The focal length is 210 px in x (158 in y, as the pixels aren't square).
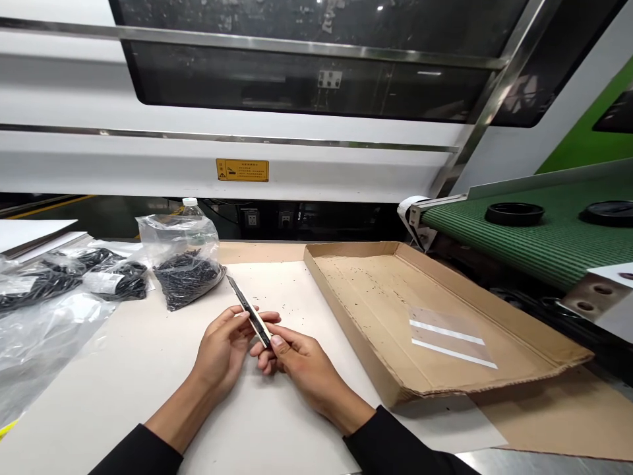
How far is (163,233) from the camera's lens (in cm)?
36.6

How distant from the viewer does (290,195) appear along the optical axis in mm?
658

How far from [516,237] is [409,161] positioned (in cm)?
38.4

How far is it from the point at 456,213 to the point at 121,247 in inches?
36.17

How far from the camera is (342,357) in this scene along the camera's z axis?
34.6 cm

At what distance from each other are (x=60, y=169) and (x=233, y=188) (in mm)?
533

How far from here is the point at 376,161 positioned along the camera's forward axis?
621 millimetres

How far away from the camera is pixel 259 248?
66.6 cm

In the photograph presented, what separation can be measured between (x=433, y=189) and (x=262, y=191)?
539 mm

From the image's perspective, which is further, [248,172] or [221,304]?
[248,172]

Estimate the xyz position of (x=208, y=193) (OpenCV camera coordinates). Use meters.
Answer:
(-0.337, -0.184, 0.602)

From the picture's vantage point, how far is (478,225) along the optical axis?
0.45 meters

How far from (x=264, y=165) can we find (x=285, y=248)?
1.130 feet

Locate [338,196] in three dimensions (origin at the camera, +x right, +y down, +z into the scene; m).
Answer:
(0.064, -0.179, 0.688)

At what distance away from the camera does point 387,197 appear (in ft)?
2.43

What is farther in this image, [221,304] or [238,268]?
[238,268]

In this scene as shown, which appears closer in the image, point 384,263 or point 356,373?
point 356,373

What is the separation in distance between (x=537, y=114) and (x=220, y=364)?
100.5 cm

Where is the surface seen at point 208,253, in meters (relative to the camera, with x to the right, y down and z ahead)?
(-0.243, 0.047, 0.433)

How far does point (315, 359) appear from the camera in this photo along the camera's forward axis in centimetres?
26.9

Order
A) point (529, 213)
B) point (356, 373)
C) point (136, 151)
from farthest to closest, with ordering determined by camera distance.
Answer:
point (136, 151)
point (529, 213)
point (356, 373)

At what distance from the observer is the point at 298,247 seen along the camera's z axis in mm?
704

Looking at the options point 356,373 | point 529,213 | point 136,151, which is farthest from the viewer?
point 136,151
